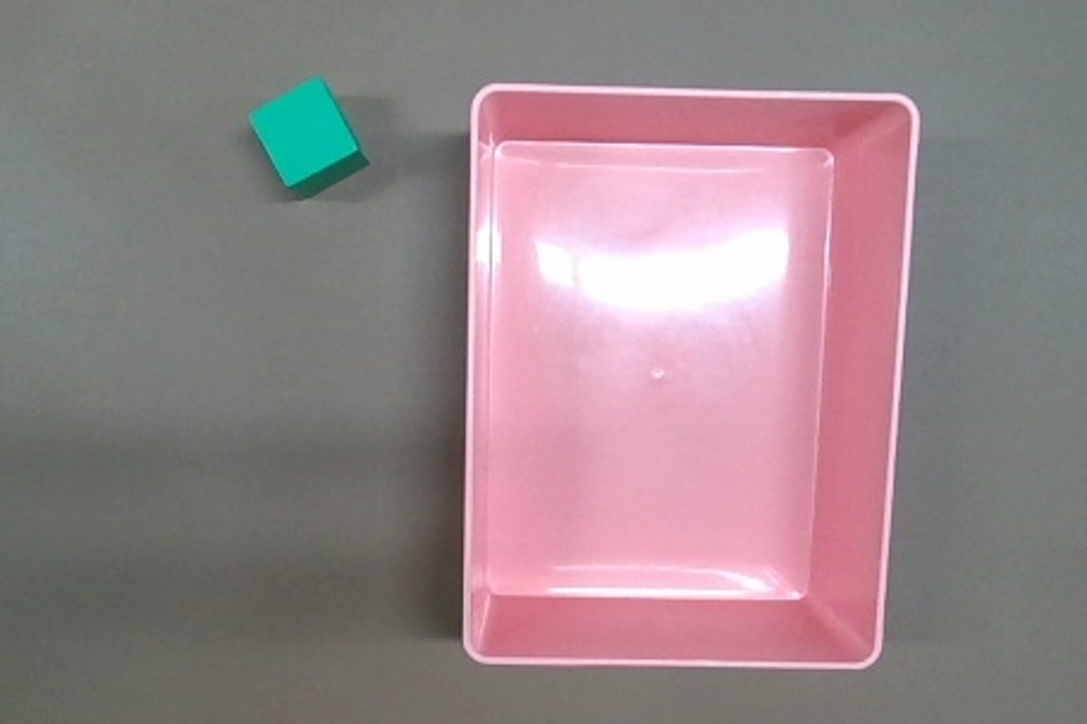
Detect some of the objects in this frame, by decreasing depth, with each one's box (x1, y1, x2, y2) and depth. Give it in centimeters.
pink plastic bin: [463, 86, 920, 667]; 60.3 cm
green cube: [248, 76, 368, 196]; 53.9 cm

